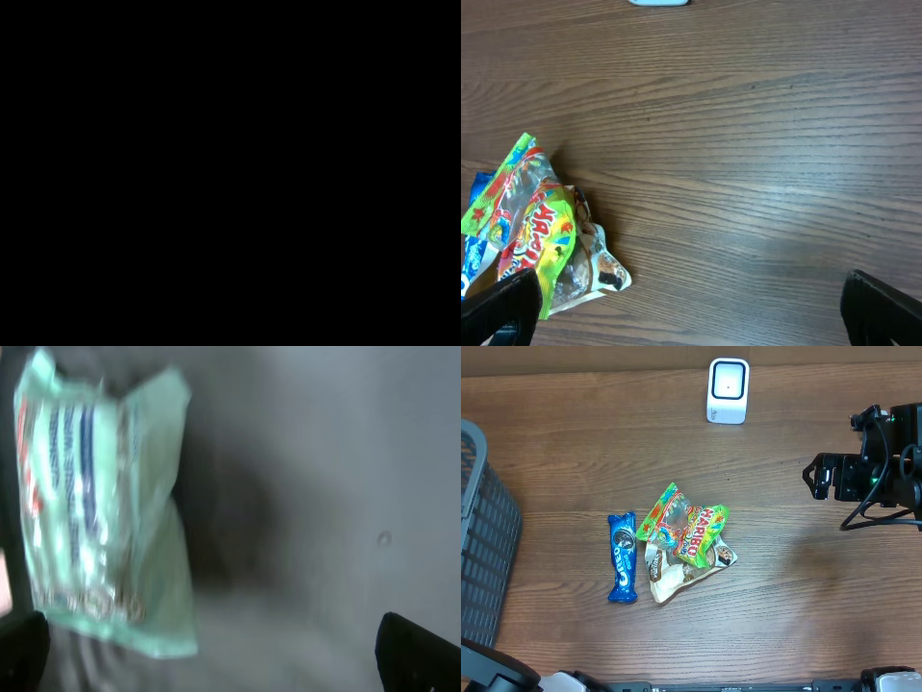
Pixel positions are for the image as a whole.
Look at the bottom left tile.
Question: Estimate the camera's range to the pale green packet seen at x=101, y=510.
(1) 0.179 meters
(2) 0.117 meters
Answer: 2

Question: Up or down from the gripper's aim in the wrist cam: how far to the pale green packet seen at x=101, y=510?
(1) up by 0.024 meters
(2) down by 0.024 meters
Answer: 1

Question: Find the left/right offset of the pale green packet seen at x=101, y=510 relative to the tips of the gripper.
(1) right by 0.039 meters
(2) left by 0.039 meters
Answer: 2

